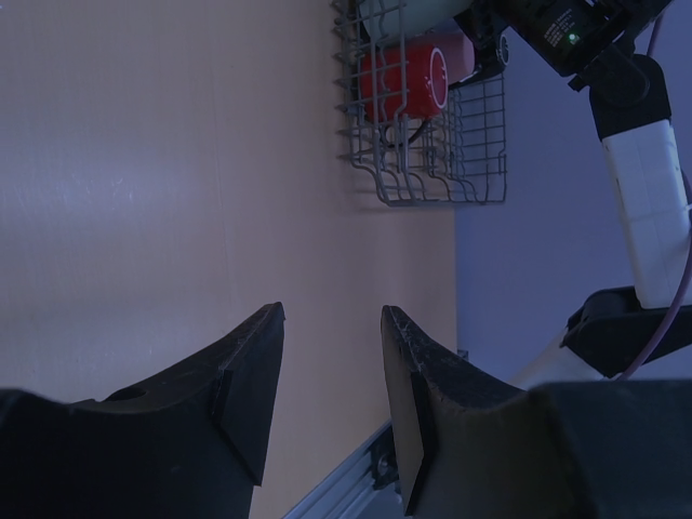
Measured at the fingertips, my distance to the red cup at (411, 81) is sixteen inches.
